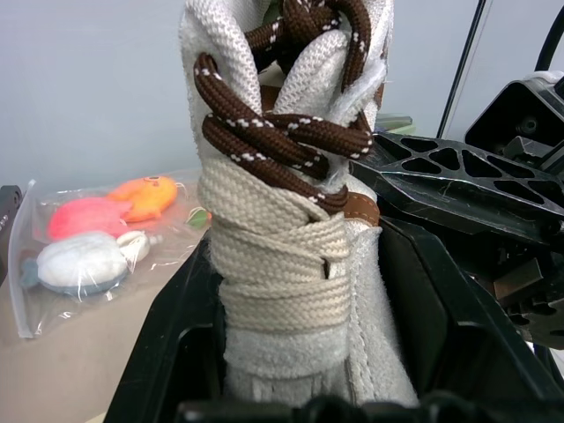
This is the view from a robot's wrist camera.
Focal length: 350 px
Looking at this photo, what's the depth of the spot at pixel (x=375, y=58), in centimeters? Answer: 6.4
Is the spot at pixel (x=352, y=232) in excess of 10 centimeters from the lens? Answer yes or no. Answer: No
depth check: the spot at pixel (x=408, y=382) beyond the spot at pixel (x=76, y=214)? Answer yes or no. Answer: No
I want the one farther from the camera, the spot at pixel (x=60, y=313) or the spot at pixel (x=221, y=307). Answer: spot at pixel (x=60, y=313)
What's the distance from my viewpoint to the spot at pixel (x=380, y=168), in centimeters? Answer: 9.2
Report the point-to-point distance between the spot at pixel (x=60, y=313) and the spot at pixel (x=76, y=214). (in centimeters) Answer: 14.0
